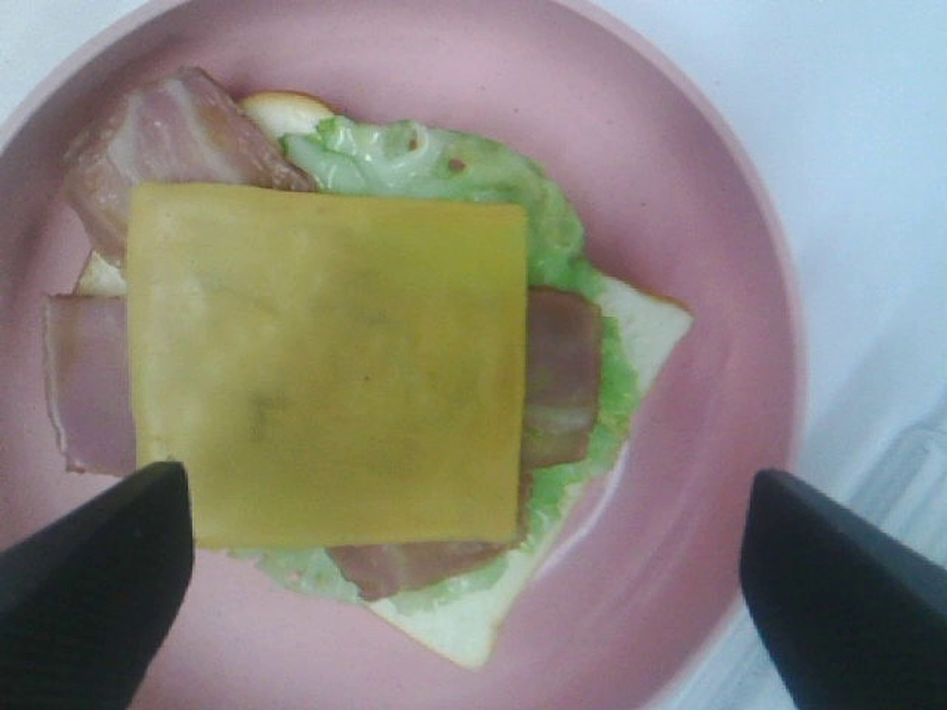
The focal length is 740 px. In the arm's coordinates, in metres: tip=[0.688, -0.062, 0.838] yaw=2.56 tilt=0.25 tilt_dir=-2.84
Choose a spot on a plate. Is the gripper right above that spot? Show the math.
Plate: pixel (554, 80)
Going straight down, the gripper lands at: (437, 435)
Error right in the image ≈ 0.034 m
Error up in the image ≈ 0.082 m
Image right, in the arm's axes = (cos(yaw), sin(yaw)) = (cos(2.56), sin(2.56)) = (-0.836, 0.549)
Image up, in the arm's axes = (-sin(yaw), cos(yaw)) = (-0.549, -0.836)
Move = error right × image right + error up × image up = 0.034 × (-0.836, 0.549) + 0.082 × (-0.549, -0.836) = (-0.073, -0.050) m
New position = tip + move = (0.688, -0.062) + (-0.073, -0.050) = (0.615, -0.112) m
Length of the move = √((-0.073)² + (-0.050)²) = 0.088 m
Lined up (within 0.02 m)? 0.088 ≥ 0.02, so no
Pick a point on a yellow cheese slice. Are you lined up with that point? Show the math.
Yellow cheese slice: pixel (327, 343)
Going straight down, the gripper lands at: (437, 435)
Error right in the image ≈ -0.024 m
Error up in the image ≈ 0.022 m
Image right, in the arm's axes = (cos(yaw), sin(yaw)) = (cos(2.56), sin(2.56)) = (-0.836, 0.549)
Image up, in the arm's axes = (-sin(yaw), cos(yaw)) = (-0.549, -0.836)
Move = error right × image right + error up × image up = -0.024 × (-0.836, 0.549) + 0.022 × (-0.549, -0.836) = (0.008, -0.032) m
New position = tip + move = (0.688, -0.062) + (0.008, -0.032) = (0.696, -0.094) m
Length of the move = √(0.008² + (-0.032)²) = 0.033 m
Lined up (within 0.02 m)? 0.033 ≥ 0.02, so no
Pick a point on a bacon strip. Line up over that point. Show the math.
Bacon strip: pixel (175, 129)
Going straight down, the gripper lands at: (437, 435)
Error right in the image ≈ -0.055 m
Error up in the image ≈ 0.066 m
Image right, in the arm's axes = (cos(yaw), sin(yaw)) = (cos(2.56), sin(2.56)) = (-0.836, 0.549)
Image up, in the arm's axes = (-sin(yaw), cos(yaw)) = (-0.549, -0.836)
Move = error right × image right + error up × image up = -0.055 × (-0.836, 0.549) + 0.066 × (-0.549, -0.836) = (0.010, -0.085) m
New position = tip + move = (0.688, -0.062) + (0.010, -0.085) = (0.698, -0.147) m
Length of the move = √(0.010² + (-0.085)²) = 0.086 m
Lined up to begin with (within 0.02 m)? 0.086 ≥ 0.02, so no
